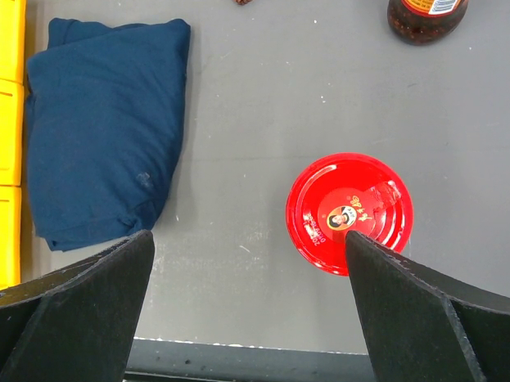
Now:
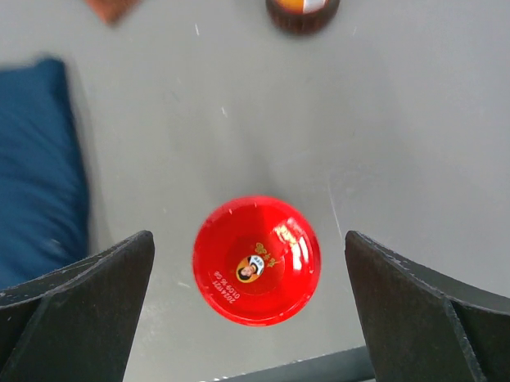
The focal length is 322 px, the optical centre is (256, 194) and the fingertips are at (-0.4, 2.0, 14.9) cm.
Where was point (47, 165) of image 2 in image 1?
[156, 110]
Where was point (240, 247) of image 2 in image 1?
[336, 197]
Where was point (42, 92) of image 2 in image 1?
[168, 47]
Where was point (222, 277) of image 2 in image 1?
[312, 220]
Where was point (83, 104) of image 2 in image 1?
[197, 68]
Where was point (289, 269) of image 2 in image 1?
[379, 227]
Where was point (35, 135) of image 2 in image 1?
[153, 83]
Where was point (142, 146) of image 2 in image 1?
[240, 113]
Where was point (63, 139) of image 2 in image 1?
[175, 92]
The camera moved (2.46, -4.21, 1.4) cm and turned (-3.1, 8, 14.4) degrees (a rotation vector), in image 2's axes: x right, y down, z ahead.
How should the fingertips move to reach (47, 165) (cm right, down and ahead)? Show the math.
In image 1: (156, 110)
Lens distortion: small
Without the rotation = (156, 110) rotated by (3.1, -8, -14.4) degrees = (81, 121)
Disparity in y = 121 - 165 = -44 px
Pixels from centre = 121 - 194 = -73 px
Depth = (focal length * move down - pixels from centre * move ahead) / disparity = (322 * (-4.21) - (-73) * 1.4) / (-44) = (-1355.62 - (-102.2)) / (-44) = -1253.42 / (-44) = 28.5 cm
Right of the camera ≈ -18.8 cm
Down from the camera ≈ -2.6 cm
From the fingertips = (right, down, depth) - fingertips = (-18.8, -2.6, 28.5) - (-0.4, 2.0, 14.9) = (-18.4, -4.6, 13.6) cm
Is that point where the fingertips would close? no
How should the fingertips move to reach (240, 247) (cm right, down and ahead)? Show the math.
In image 1: (336, 197)
Lens distortion: small
Without the rotation = (336, 197) rotated by (3.1, -8, -14.4) degrees = (286, 166)
Disparity in y = 166 - 247 = -81 px
Pixels from centre = 166 - 194 = -28 px
Depth = (focal length * move down - pixels from centre * move ahead) / disparity = (322 * (-4.21) - (-28) * 1.4) / (-81) = (-1355.62 - (-39.2)) / (-81) = -1316.42 / (-81) = 16.3 cm
Right of the camera = (x - centre x) * depth / focal length = (240 - 256) * 16.3 / 322 = -0.8 cm
Down from the camera = (y - centre y) * depth / focal length = (247 - 194) * 16.3 / 322 = 2.7 cm
From the fingertips = (right, down, depth) - fingertips = (-0.8, 2.7, 16.3) - (-0.4, 2.0, 14.9) = (-0.4, 0.7, 1.4) cm
Is that point where the fingertips would close? maybe
